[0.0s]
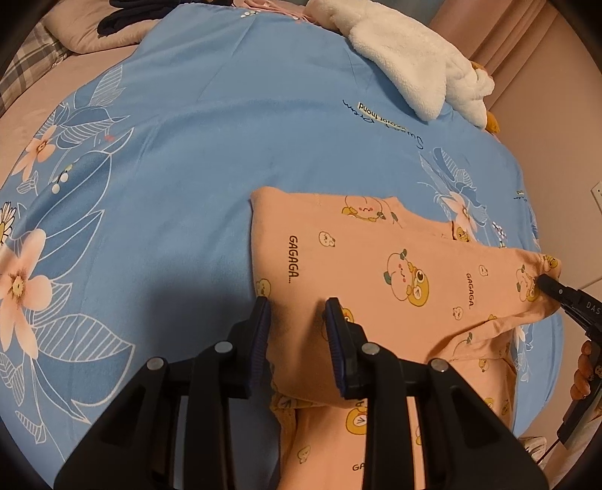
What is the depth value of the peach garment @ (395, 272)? About 17.8 cm.
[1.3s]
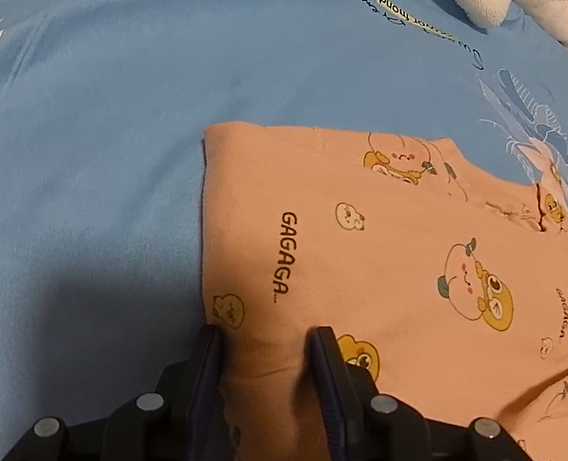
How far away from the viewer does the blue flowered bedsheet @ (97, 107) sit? About 13.3 cm.
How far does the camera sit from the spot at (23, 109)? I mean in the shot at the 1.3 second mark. About 12.0 cm.
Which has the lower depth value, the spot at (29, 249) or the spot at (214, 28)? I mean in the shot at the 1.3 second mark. The spot at (29, 249).
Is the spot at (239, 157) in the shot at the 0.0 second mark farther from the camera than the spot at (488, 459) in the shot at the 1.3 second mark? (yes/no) Yes.
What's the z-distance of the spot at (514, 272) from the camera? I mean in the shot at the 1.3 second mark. About 15.9 cm.
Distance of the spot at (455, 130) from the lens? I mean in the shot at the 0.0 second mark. About 40.3 cm.
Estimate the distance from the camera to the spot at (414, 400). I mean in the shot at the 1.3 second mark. About 11.1 cm.
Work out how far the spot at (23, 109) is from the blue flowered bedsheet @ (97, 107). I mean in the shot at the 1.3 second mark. About 3.8 cm.
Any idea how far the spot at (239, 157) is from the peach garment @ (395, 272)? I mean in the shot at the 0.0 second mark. About 16.4 cm.
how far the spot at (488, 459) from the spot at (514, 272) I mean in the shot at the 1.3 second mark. About 13.7 cm.
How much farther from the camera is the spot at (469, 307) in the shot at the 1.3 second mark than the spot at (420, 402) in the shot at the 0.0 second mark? 7.2 cm.
